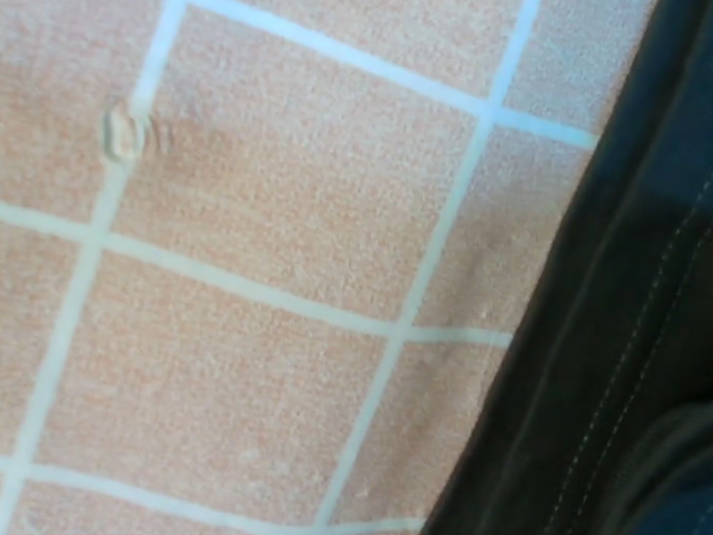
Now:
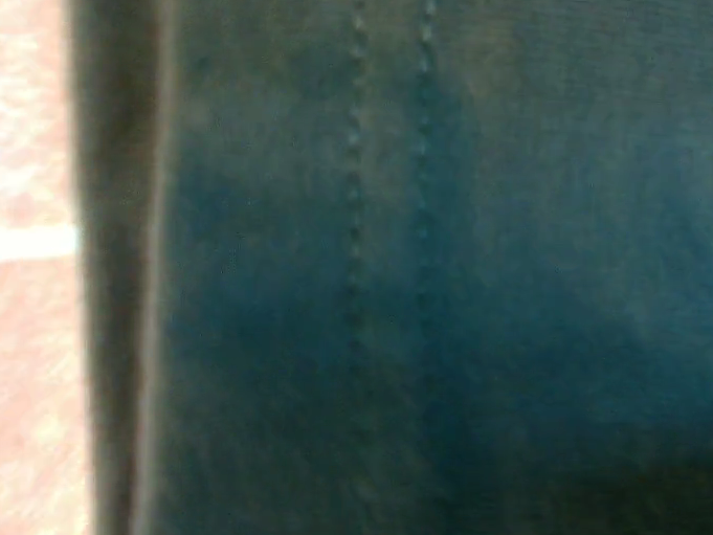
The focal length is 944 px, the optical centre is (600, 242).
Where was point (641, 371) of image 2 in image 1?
out of view
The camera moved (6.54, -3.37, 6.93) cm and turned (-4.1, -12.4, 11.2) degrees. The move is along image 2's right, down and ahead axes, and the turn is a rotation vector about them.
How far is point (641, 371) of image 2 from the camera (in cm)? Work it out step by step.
Same point in image 1: out of view, so can't triangulate
Depth by eye ≈ 10.3 cm
